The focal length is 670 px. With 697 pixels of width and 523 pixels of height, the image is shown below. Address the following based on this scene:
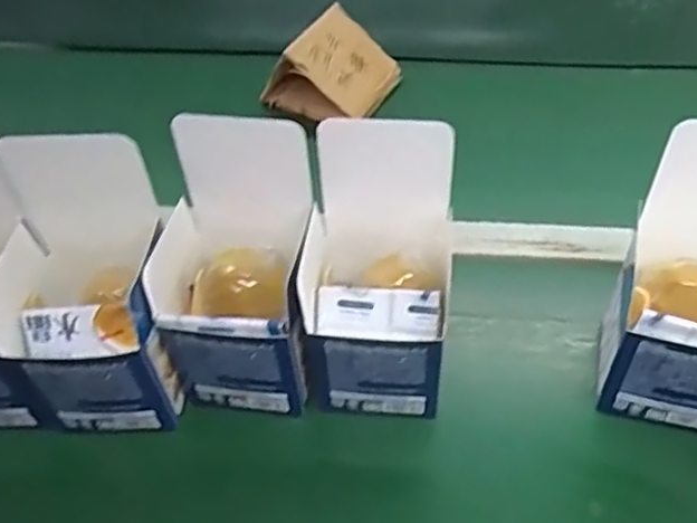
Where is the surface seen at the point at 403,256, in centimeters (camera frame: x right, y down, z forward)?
(3.6, -0.3, 43.1)

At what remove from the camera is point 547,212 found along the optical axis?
0.869 m

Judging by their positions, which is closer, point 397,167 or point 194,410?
point 397,167

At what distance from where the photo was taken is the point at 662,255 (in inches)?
16.83

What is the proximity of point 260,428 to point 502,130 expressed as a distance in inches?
20.20

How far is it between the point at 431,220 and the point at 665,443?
0.708 ft

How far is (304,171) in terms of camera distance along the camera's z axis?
0.411m

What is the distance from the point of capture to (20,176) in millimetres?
405

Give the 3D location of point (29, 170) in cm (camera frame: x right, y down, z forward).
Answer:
(-18.3, -5.2, 39.8)

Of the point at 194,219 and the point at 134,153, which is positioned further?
the point at 194,219

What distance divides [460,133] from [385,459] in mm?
456

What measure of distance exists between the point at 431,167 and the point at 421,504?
23.7 centimetres

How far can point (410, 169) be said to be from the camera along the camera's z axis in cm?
40.6

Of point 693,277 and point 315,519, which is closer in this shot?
point 693,277

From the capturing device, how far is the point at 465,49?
0.773 m

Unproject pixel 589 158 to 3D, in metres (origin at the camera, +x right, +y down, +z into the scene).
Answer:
(0.306, -0.131, 0.839)

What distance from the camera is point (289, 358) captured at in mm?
422

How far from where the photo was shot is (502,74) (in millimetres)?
779

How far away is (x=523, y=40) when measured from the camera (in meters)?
0.790

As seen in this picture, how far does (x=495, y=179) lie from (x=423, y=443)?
0.458m

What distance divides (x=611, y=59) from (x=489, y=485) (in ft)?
1.822
